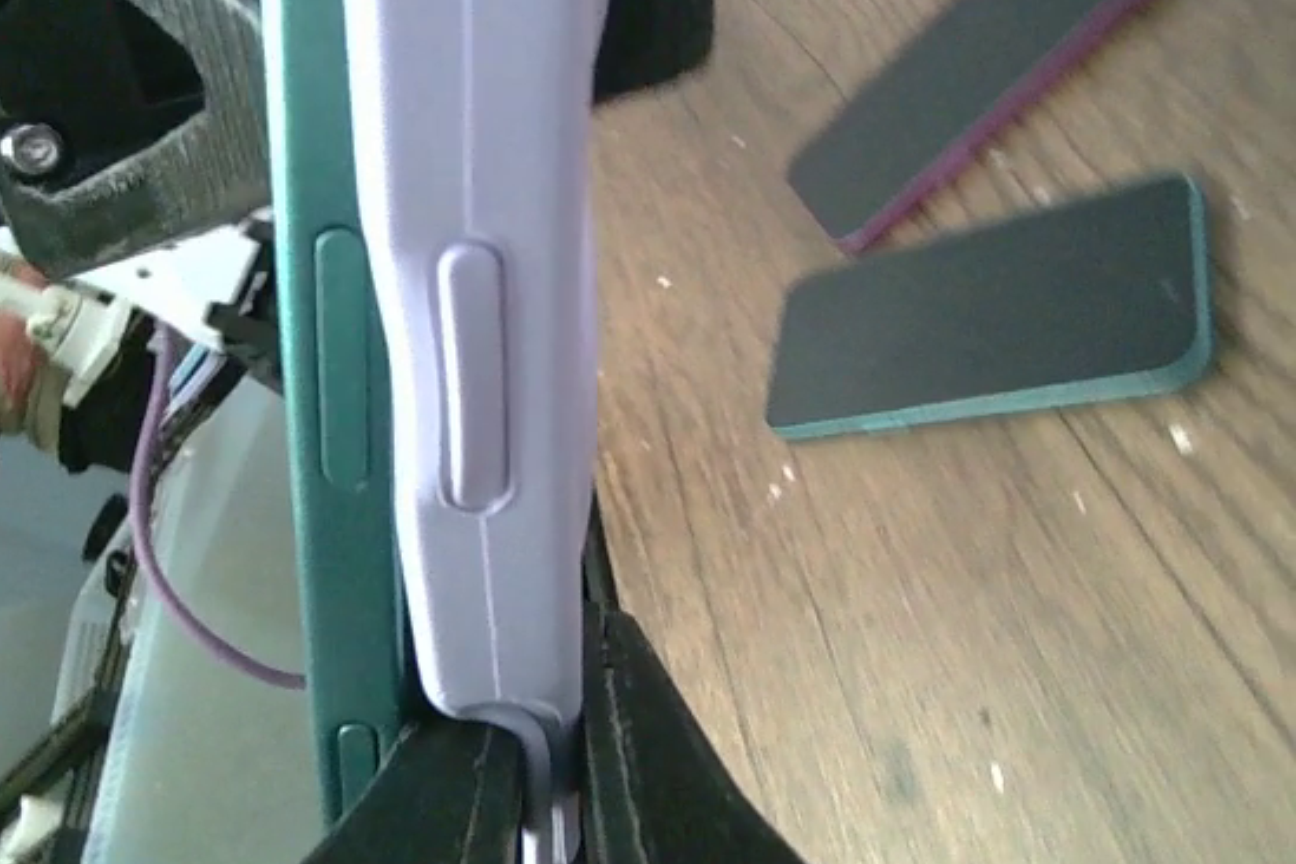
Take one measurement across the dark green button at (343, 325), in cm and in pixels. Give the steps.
Physical size ≈ 1.8 cm
Edge pixels: (341, 229), (349, 489)
Size in pixels = sqrt((349 - 341)^2 + (489 - 229)^2) = 260 px
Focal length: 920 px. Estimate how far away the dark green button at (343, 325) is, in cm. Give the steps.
Depth = focal length * physical size / size in pixels = 920 * 1.8 / 260 = 6.4 cm
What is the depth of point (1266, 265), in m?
0.247
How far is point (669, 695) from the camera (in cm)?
7.5
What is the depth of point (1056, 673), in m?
0.241
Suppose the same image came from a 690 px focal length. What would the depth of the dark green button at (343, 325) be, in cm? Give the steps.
Depth = focal length * physical size / size in pixels = 690 * 1.8 / 260 = 4.8 cm
